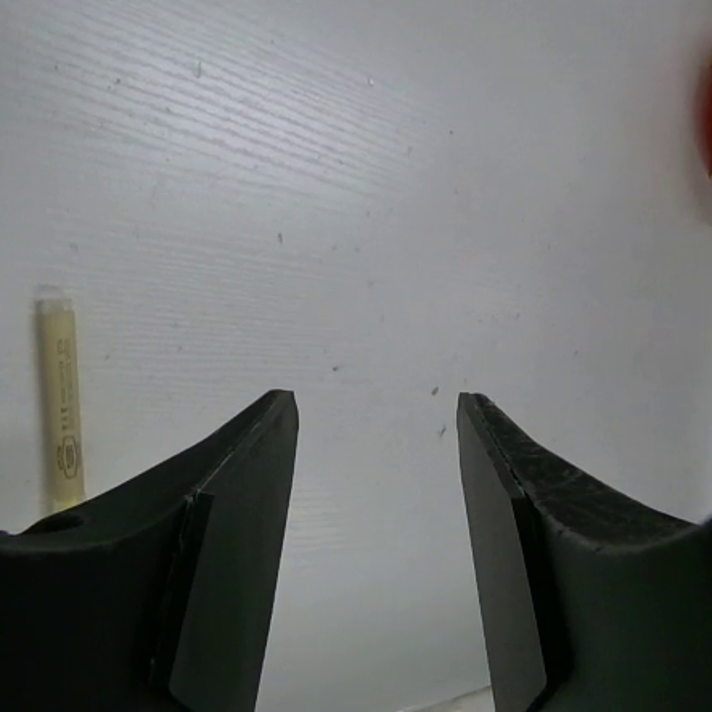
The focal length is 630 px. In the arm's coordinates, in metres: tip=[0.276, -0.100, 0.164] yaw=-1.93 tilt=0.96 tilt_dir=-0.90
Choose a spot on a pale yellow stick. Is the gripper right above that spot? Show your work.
Pale yellow stick: pixel (58, 338)
Where the gripper would land: (173, 340)
Gap right in the picture ≈ -0.045 m
Gap up in the picture ≈ 0.004 m
Picture right, in the arm's axes = (cos(yaw), sin(yaw)) = (cos(-1.93), sin(-1.93)) = (-0.352, -0.936)
Picture up, in the arm's axes = (-sin(yaw), cos(yaw)) = (0.936, -0.352)
Move = gap right * picture right + gap up * picture up = -0.045 * (-0.352, -0.936) + 0.004 * (0.936, -0.352) = (0.020, 0.041) m
Target = tip + move = (0.276, -0.100) + (0.020, 0.041) = (0.296, -0.059) m
Length of the move = sqrt(0.020^2 + 0.041^2) = 0.046 m
Lined up (within 0.02 m)? 0.046 >= 0.02, so no
